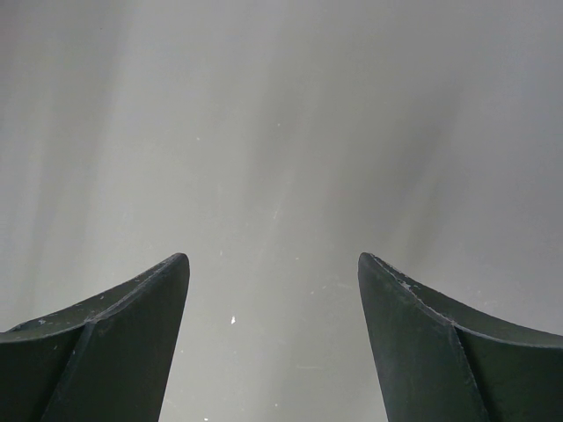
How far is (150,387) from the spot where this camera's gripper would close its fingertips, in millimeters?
66

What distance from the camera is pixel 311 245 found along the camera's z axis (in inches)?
10.20

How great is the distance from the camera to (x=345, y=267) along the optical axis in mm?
250

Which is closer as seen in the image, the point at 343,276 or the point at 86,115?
the point at 343,276

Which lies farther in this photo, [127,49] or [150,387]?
[127,49]

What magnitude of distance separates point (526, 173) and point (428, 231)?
0.064 metres

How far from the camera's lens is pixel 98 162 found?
342 millimetres

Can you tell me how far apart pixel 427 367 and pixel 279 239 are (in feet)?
0.627

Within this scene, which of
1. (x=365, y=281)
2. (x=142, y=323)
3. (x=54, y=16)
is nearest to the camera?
(x=142, y=323)

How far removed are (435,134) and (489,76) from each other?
1.71 inches

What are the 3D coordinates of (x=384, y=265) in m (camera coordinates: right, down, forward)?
(0.039, 0.019, 0.129)

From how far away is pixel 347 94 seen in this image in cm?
23.8

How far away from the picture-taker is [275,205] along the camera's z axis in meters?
0.268

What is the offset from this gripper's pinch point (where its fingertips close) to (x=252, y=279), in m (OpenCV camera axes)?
(-0.020, 0.033, 0.134)

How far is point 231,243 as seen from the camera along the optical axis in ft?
0.943

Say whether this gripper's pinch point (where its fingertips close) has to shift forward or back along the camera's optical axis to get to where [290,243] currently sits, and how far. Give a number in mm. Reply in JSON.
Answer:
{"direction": "forward", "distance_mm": 117}

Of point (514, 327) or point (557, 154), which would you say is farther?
point (557, 154)

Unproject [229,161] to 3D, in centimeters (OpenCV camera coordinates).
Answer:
(-4.3, -4.3, 28.1)

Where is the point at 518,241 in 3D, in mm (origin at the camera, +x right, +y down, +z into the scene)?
(143, 17, 206)

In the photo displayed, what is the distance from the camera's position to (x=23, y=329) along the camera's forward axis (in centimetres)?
7.3

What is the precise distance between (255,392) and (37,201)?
1.049 feet

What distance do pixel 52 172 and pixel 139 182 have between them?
12.8 cm

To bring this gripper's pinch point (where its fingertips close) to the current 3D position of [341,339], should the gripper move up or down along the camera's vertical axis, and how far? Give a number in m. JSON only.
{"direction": "down", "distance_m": 0.074}

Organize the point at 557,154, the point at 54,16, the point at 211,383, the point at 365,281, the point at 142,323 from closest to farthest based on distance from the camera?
the point at 142,323 → the point at 365,281 → the point at 557,154 → the point at 211,383 → the point at 54,16

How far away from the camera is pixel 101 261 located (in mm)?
354

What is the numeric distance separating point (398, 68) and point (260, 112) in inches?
4.05

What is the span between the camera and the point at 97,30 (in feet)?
1.074
